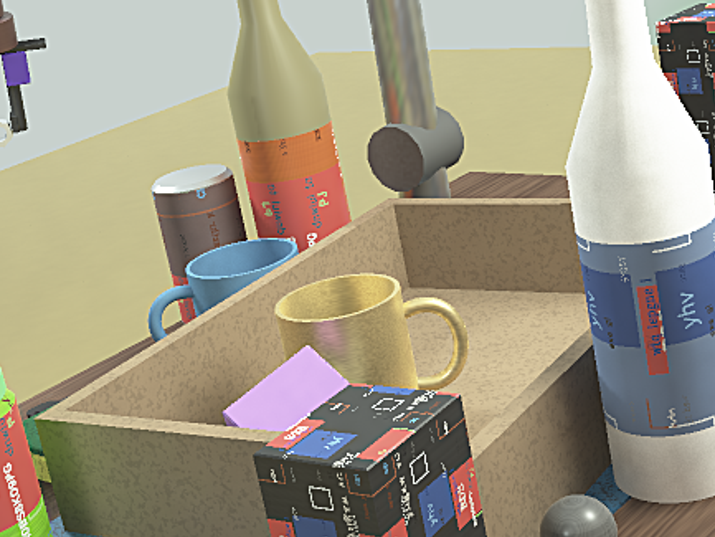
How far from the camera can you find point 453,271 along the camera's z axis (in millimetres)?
1195

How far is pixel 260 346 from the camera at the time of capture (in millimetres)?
1069

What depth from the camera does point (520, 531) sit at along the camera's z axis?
78.8 cm

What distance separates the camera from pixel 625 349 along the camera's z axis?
31.43 inches

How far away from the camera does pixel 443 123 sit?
124.1 centimetres

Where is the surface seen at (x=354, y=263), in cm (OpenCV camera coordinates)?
(-0.2, -0.4, 116.1)

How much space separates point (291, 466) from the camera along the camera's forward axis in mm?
669

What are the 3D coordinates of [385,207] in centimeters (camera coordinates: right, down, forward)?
(2.2, -4.8, 119.7)

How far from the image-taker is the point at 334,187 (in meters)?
1.193

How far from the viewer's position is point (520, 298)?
1.153 meters

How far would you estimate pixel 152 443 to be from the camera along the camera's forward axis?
866 mm
